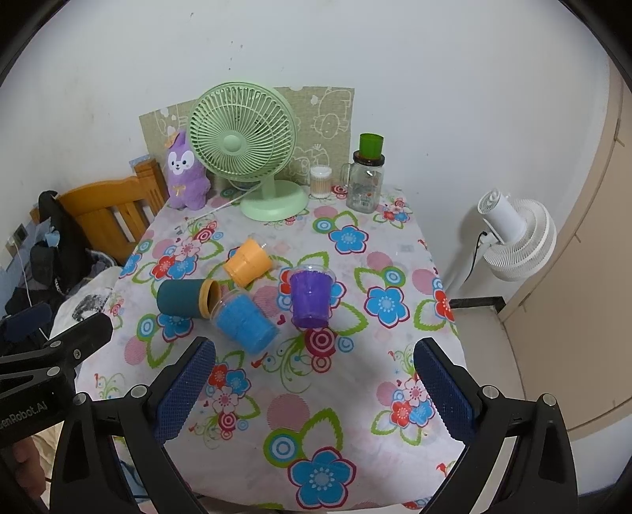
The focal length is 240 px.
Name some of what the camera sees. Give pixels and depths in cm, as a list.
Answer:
- upright purple cup [310,295]: 35.1 cm

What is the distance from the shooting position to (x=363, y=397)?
0.30 m

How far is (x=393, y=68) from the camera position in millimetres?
416

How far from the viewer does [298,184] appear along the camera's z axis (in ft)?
2.23

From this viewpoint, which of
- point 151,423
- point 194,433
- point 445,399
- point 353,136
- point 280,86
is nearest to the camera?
point 151,423

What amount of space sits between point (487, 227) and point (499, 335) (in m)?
0.90

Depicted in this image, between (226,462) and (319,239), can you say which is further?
(319,239)

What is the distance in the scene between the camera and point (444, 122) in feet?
1.67

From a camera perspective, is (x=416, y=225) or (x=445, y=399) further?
(x=416, y=225)

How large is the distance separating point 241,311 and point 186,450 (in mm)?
231

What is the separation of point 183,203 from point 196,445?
58.6cm

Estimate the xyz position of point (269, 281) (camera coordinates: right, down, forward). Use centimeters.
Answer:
(-8.2, 2.2, 44.1)

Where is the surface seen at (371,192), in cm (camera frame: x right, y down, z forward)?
(13.0, -17.8, 53.2)

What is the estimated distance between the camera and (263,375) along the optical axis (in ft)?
1.07

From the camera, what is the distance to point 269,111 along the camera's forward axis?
34.3cm

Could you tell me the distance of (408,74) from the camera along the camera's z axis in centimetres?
42.1

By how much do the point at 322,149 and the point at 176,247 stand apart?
1.477 ft

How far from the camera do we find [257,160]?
0.41 m
